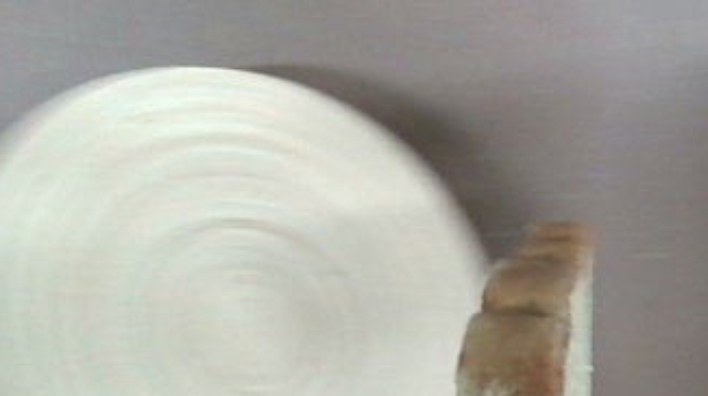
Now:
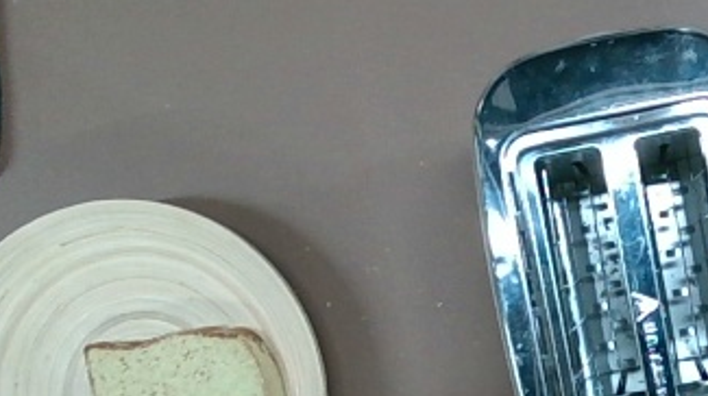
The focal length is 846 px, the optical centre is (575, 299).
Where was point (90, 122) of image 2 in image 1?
out of view
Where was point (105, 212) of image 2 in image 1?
[205, 77]
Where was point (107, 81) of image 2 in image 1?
out of view
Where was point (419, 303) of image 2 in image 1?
[621, 251]
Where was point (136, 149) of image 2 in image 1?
out of view
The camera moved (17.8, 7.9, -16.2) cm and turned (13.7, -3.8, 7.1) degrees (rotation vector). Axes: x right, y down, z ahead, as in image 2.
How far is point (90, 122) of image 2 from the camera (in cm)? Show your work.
In image 1: out of view, so can't triangulate
Estimated depth ~ 64.8 cm
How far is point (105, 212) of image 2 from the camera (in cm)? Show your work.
In image 1: (205, 77)
Lens distortion: small
Without the rotation = (205, 77) rotated by (-13.7, 3.8, -7.1) degrees = (268, 328)
Parallax in x = 268 - 105 = 163 px
Pixels from centre = 268 - 575 = -307 px
Depth = (focal length * move right - pixels from centre * move ahead) / parallax = (846 * 17.8 - (-307) * (-16.2)) / 163 = (15058.8 - 4973.4) / 163 = 10085.4 / 163 = 61.9 cm
